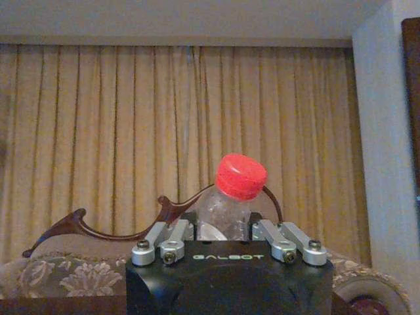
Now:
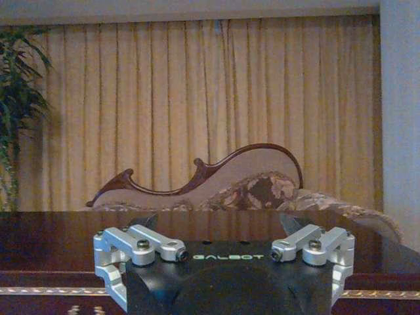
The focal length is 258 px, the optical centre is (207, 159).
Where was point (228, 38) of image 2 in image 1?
[200, 66]
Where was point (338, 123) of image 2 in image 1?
[317, 156]
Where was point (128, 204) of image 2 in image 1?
[74, 255]
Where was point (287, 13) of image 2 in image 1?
[261, 43]
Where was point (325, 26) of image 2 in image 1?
[299, 58]
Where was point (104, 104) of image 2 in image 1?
[59, 132]
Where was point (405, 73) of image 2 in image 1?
[384, 106]
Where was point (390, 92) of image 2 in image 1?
[369, 125]
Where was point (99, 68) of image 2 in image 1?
[56, 93]
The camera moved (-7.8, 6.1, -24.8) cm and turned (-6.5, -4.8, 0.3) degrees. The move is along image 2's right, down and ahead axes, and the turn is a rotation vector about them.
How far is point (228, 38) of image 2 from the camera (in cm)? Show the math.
Same point in image 1: (200, 66)
Lens distortion: small
Without the rotation = (200, 66) rotated by (6.5, 4.8, -0.3) degrees = (221, 31)
Parallax in x = 221 − 228 = -7 px, too small to triangulate
Depth by eye ≈ 251.6 cm
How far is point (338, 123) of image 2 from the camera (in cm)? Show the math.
Same point in image 1: (317, 156)
Lens distortion: small
Without the rotation = (317, 156) rotated by (6.5, 4.8, -0.3) degrees = (345, 125)
Parallax in x = 345 − 338 = 7 px, too small to triangulate
Depth by eye ≈ 247.2 cm
